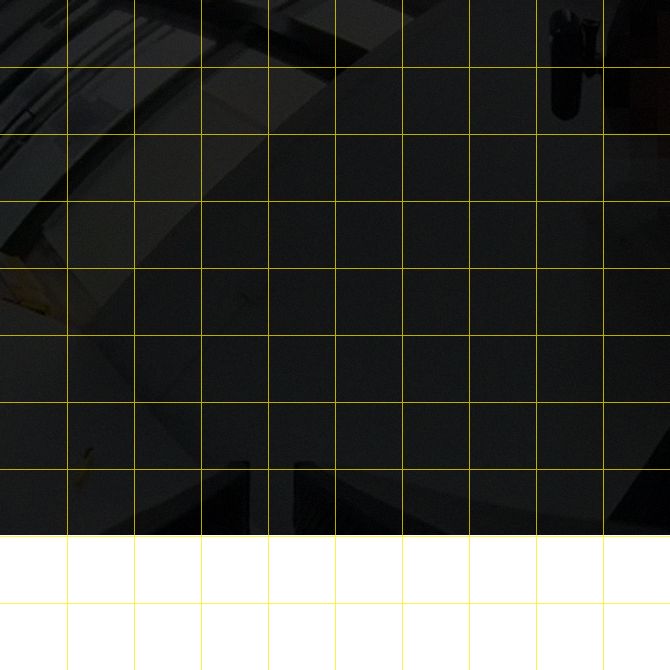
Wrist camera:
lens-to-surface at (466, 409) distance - 96.0 cm
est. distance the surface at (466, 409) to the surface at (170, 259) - 110.5 cm
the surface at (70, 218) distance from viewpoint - 139.7 cm
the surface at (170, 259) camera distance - 99.8 cm
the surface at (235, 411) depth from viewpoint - 87.4 cm
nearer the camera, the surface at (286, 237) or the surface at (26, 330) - the surface at (26, 330)
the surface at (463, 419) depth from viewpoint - 94.8 cm
